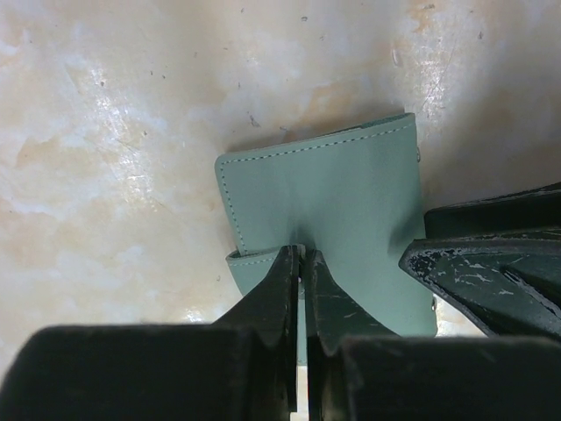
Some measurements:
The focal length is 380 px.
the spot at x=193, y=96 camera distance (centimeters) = 14.3
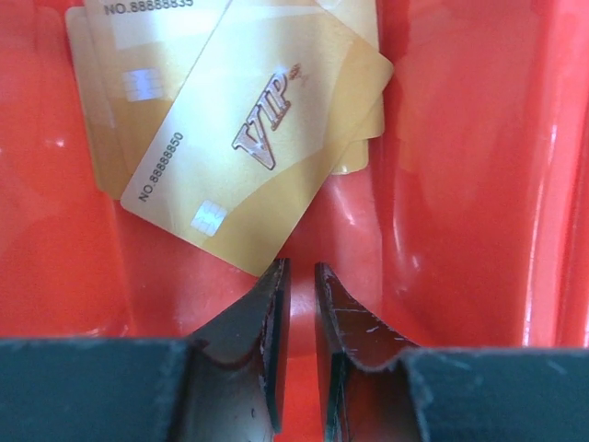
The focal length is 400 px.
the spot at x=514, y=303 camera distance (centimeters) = 8.3
